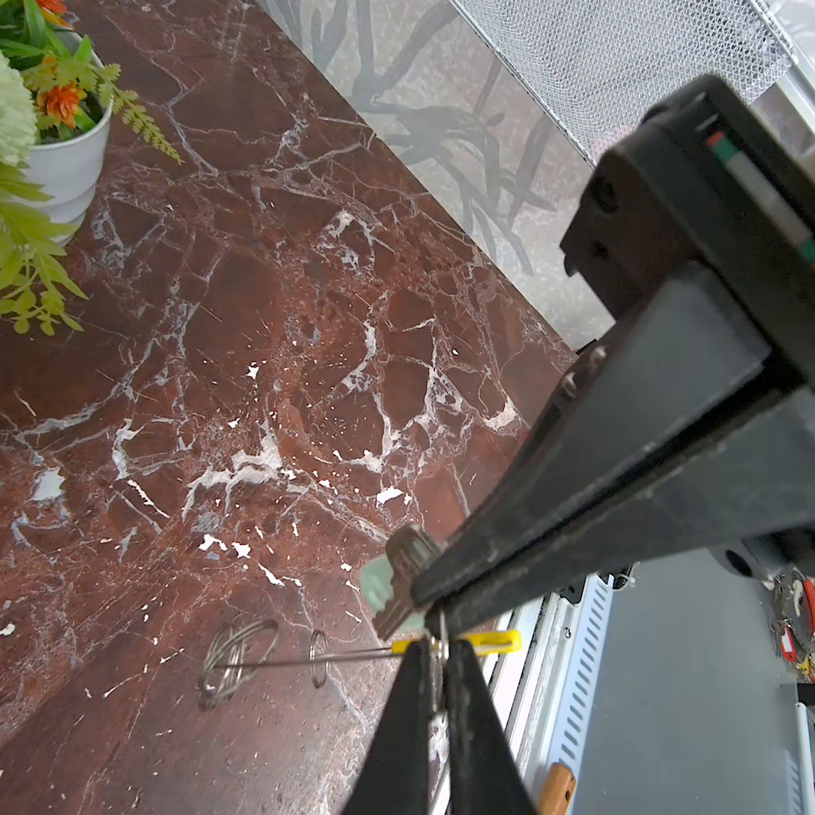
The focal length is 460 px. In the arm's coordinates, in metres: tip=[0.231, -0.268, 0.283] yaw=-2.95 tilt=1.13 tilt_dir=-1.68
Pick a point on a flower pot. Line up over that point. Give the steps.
Flower pot: pixel (64, 165)
Spot straight below the gripper: (203, 710)
Gap right in the picture ≈ -0.162 m
Gap up in the picture ≈ 0.257 m
Picture right, in the arm's axes = (cos(yaw), sin(yaw)) = (cos(-2.95), sin(-2.95)) = (-0.982, -0.190)
Picture up, in the arm's axes = (-sin(yaw), cos(yaw)) = (0.190, -0.982)
Move = gap right · picture right + gap up · picture up = -0.162 · (-0.982, -0.190) + 0.257 · (0.190, -0.982) = (0.208, -0.222) m
Target = tip + move = (0.231, -0.268) + (0.208, -0.222) = (0.439, -0.490) m
Length of the move = √(0.208² + (-0.222)²) = 0.304 m
Lined up before the move (within 0.02 m)? 0.304 ≥ 0.02, so no
